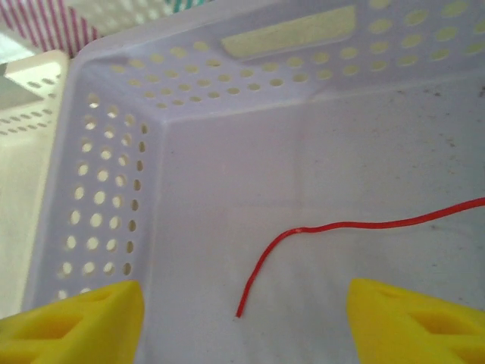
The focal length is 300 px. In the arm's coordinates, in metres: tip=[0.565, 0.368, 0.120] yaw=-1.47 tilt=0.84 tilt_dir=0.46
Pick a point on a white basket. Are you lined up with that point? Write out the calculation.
White basket: pixel (32, 81)
Going straight down, the gripper lands at: (301, 286)
Offset right in the image ~ -0.168 m
Offset up in the image ~ 0.142 m
Image right, in the arm's axes = (cos(yaw), sin(yaw)) = (cos(-1.47), sin(-1.47)) = (0.101, -0.995)
Image up, in the arm's axes = (-sin(yaw), cos(yaw)) = (0.995, 0.101)
Move = offset right * image right + offset up * image up = -0.168 * (0.101, -0.995) + 0.142 * (0.995, 0.101) = (0.124, 0.182) m
New position = tip + move = (0.565, 0.368) + (0.124, 0.182) = (0.689, 0.550) m
Length of the move = sqrt(0.124**2 + 0.182**2) = 0.220 m
Lined up (within 0.02 m)? 0.220 >= 0.02, so no
